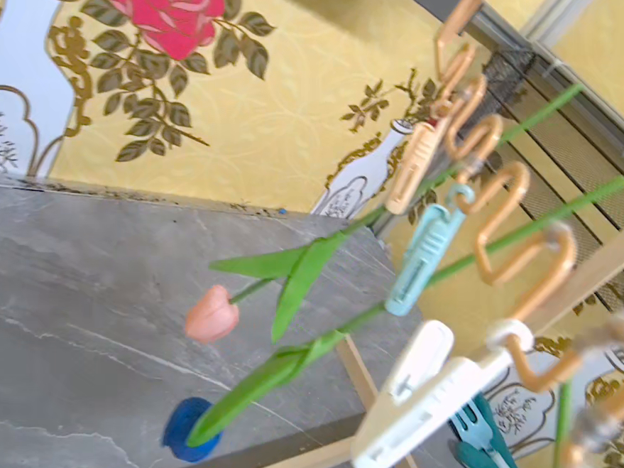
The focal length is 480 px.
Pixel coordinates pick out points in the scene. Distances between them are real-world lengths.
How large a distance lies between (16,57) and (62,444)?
340 mm

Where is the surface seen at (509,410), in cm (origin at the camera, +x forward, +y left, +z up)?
(78.1, -33.5, -28.1)

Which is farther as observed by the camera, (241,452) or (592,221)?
(592,221)

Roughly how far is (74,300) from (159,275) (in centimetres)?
10.3

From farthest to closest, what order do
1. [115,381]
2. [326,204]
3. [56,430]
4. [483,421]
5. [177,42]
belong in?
[326,204], [483,421], [177,42], [115,381], [56,430]

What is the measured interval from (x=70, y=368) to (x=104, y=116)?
27.3 cm

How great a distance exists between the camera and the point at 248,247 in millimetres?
687

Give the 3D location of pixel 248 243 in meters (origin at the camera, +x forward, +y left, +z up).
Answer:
(0.693, 0.090, -0.015)

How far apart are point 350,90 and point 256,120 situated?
150mm

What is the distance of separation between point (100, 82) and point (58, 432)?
0.338 m

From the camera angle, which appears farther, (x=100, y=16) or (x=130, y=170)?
(x=130, y=170)

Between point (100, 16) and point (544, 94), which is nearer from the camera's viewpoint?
point (100, 16)

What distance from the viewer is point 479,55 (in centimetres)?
79.2

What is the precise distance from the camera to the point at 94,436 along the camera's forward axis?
397 mm

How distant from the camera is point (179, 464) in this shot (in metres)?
0.421

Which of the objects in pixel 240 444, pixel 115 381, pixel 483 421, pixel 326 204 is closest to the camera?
pixel 115 381

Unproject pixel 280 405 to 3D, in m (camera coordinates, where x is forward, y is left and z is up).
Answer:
(0.528, 0.035, -0.182)

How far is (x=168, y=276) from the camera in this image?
563mm

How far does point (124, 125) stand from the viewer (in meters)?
0.581

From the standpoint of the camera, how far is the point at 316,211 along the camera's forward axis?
34.77 inches

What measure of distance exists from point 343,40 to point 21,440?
548mm

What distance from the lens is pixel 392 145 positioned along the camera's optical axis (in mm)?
856

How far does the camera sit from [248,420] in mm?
492
